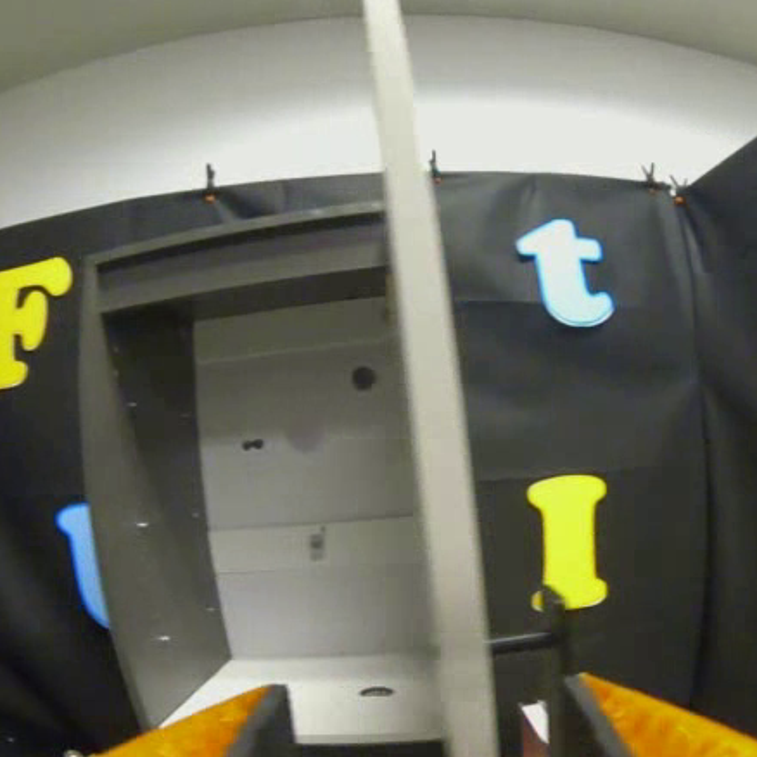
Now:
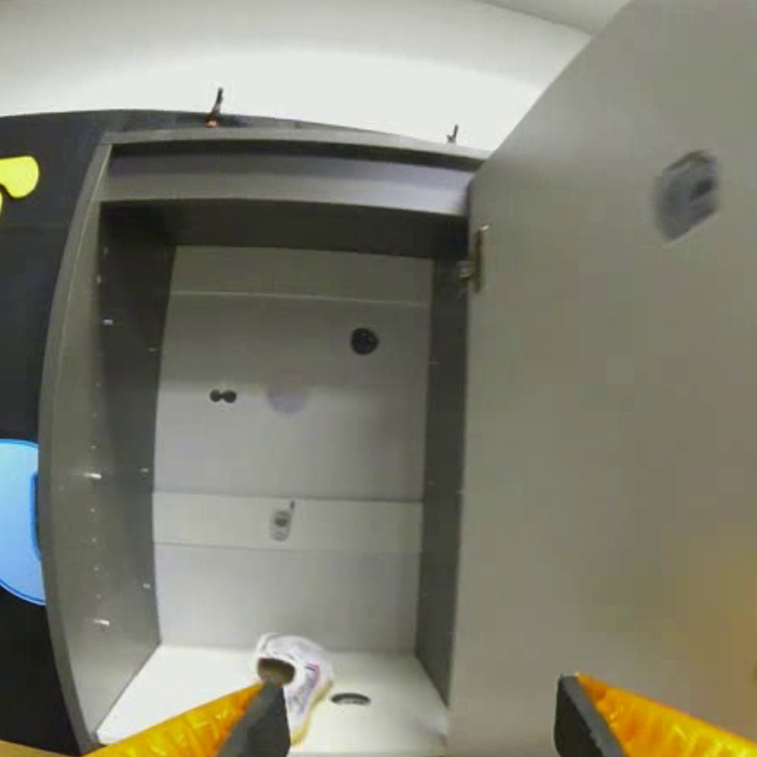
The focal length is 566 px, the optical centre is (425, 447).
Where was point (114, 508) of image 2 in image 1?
[166, 550]
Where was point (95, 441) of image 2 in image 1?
[139, 498]
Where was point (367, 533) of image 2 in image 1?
[388, 546]
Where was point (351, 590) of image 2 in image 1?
[380, 597]
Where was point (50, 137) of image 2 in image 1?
[73, 235]
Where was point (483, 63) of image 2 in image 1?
[451, 87]
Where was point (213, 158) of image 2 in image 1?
[183, 258]
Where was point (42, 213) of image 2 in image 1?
[82, 305]
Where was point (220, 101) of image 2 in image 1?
[212, 176]
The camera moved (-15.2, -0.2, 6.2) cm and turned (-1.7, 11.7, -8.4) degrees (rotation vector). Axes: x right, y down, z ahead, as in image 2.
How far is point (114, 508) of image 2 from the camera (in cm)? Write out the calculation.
Match in image 1: (166, 550)
Lens distortion: too large to triangulate
Estimated depth ≈ 51.3 cm
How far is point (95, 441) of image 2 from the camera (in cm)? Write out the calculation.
Match in image 1: (139, 498)
Lens distortion: too large to triangulate
Estimated depth ≈ 46.0 cm
